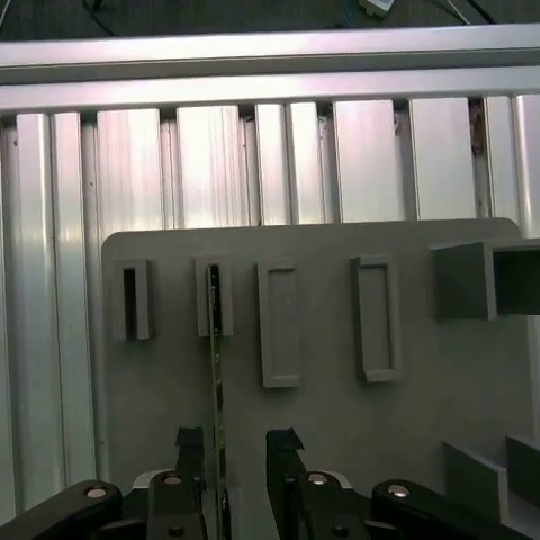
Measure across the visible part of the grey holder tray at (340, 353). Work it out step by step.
Real span ≈ 20.8 cm
Edge pixels: (103, 388), (529, 372)
Apparent span = √((529 - 103)² + (388 - 372)²) = 426 px
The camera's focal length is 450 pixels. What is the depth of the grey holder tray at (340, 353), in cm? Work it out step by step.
Distance from the camera = focal length · real span / apparent span = 450 · 20.8 / 426 = 22.0 cm
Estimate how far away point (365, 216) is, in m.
0.223
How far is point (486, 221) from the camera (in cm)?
22.0
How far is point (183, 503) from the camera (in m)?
0.100
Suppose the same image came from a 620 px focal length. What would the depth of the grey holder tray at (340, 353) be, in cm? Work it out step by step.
Distance from the camera = focal length · real span / apparent span = 620 · 20.8 / 426 = 30.3 cm
